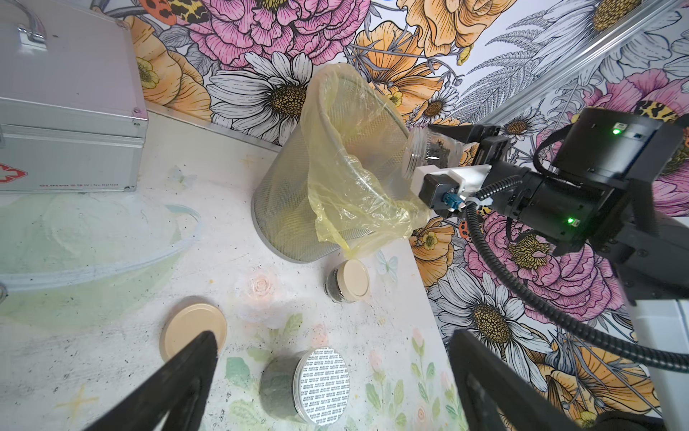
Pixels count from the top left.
- closest to end effector among the open jar at pixel column 423, row 158 and the foil-topped jar at pixel column 309, row 387: foil-topped jar
- gripper lateral delta to the bin at pixel column 299, row 194 (centimeters; use signs: + is left): +6
- forward distance from fingertips along the gripper's axis to the bin at pixel column 299, row 194 (centimeters): 29
